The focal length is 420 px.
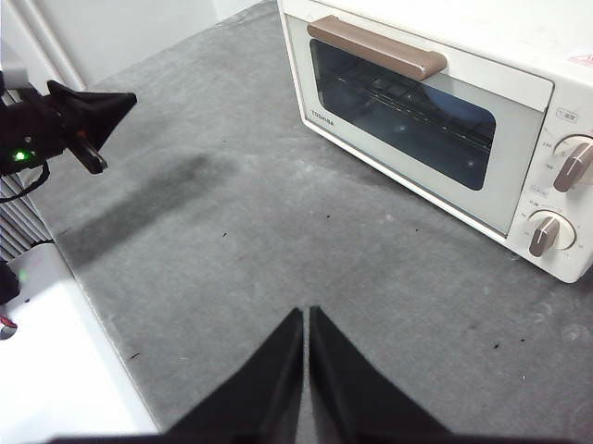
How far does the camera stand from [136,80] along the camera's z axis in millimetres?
752

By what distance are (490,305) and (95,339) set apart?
15.04 inches

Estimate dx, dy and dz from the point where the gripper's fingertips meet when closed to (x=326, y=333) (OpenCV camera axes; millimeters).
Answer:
(5, -2, -21)

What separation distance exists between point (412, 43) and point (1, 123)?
1.226 ft

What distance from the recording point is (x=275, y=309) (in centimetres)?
41.2

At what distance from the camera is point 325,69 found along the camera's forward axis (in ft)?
1.465

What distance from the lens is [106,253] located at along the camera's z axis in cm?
49.5

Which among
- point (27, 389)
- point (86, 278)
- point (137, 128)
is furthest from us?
point (137, 128)

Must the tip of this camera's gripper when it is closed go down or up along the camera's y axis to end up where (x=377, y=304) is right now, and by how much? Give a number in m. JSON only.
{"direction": "down", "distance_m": 0.051}

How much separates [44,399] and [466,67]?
18.15 inches

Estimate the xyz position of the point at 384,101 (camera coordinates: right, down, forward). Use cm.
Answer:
(7.8, -11.6, 40.5)

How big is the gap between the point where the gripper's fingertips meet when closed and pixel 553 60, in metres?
0.247

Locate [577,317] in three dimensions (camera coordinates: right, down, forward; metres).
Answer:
(0.235, 0.084, 0.360)

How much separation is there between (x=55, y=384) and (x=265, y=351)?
0.398 m

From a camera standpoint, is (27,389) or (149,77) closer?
(27,389)

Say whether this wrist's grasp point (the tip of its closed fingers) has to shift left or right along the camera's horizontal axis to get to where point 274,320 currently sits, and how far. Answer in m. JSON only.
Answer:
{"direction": "left", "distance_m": 0.029}

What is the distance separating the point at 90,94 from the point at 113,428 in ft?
1.086

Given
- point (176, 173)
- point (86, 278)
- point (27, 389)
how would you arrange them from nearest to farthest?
1. point (27, 389)
2. point (86, 278)
3. point (176, 173)

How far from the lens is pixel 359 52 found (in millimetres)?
346

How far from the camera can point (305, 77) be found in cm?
48.4

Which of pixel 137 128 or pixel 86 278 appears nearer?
pixel 86 278

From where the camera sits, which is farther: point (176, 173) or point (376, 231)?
point (176, 173)

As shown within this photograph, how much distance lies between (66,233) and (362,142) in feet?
1.260

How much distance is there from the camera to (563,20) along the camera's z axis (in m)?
0.291

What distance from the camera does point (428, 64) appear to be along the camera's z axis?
1.013 feet

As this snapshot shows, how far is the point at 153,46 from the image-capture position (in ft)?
4.788

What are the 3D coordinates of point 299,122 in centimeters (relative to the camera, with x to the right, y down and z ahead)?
(-0.6, -14.2, 60.1)
